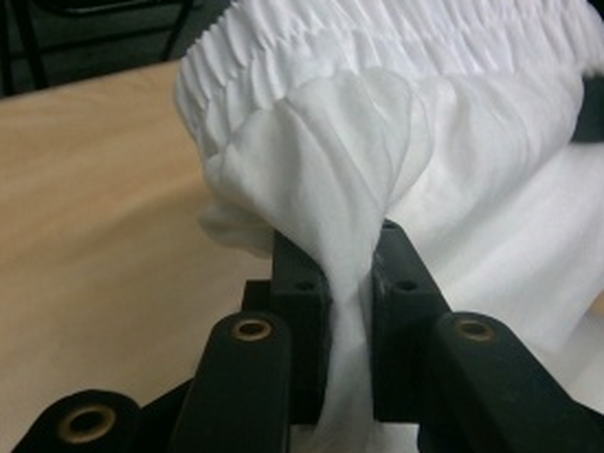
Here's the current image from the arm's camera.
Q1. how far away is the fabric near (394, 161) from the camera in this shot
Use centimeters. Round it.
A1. It's roughly 10 cm from the lens.

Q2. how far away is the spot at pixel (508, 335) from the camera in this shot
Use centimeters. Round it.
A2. It's roughly 7 cm from the lens.

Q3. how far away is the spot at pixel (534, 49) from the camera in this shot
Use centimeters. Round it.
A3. It's roughly 17 cm from the lens.

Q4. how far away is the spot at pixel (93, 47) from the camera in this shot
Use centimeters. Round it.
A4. It's roughly 124 cm from the lens.

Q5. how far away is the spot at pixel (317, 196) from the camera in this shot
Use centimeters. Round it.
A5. It's roughly 9 cm from the lens.

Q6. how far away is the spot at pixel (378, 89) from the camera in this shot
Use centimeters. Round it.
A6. It's roughly 11 cm from the lens.

